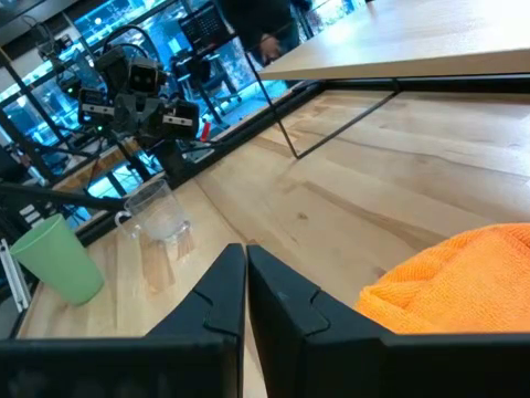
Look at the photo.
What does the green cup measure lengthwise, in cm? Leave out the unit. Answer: 13.7
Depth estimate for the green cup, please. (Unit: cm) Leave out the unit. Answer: 48.8
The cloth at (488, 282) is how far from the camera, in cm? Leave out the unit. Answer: 19.3
